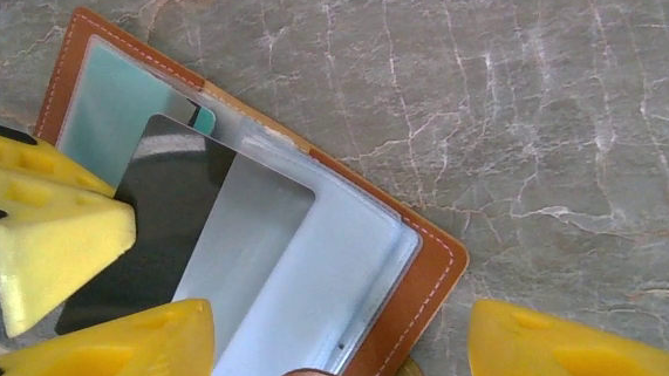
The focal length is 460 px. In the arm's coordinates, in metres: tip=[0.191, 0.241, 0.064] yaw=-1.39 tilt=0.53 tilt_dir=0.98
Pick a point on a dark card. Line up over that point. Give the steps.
Dark card: at (177, 206)
Where the gripper would land: (398, 258)
Error right in the image ≈ -0.066 m
Error up in the image ≈ 0.013 m
Image right, in the arm's axes = (cos(yaw), sin(yaw)) = (cos(-1.39), sin(-1.39)) = (0.180, -0.984)
Image up, in the arm's axes = (-sin(yaw), cos(yaw)) = (0.984, 0.180)
Move = error right · image right + error up · image up = -0.066 · (0.180, -0.984) + 0.013 · (0.984, 0.180) = (0.001, 0.067) m
New position = tip + move = (0.191, 0.241) + (0.001, 0.067) = (0.192, 0.308) m
Distance to move = √(0.001² + 0.067²) = 0.067 m
Already lined up (within 0.02 m)? 0.067 ≥ 0.02, so no
